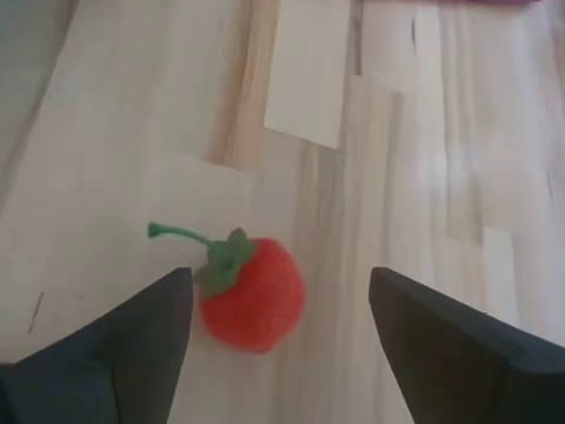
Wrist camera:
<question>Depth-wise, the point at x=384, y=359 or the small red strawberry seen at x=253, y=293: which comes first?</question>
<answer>the small red strawberry seen at x=253, y=293</answer>
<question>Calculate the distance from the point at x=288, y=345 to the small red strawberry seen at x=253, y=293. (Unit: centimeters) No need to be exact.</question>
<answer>4 cm</answer>
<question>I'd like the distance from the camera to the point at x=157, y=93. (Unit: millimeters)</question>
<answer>165 mm</answer>
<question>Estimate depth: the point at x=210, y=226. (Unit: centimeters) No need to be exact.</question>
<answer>16 cm</answer>
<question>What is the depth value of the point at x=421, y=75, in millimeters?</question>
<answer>240 mm</answer>
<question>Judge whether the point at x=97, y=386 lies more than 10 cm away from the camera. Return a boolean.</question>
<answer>false</answer>
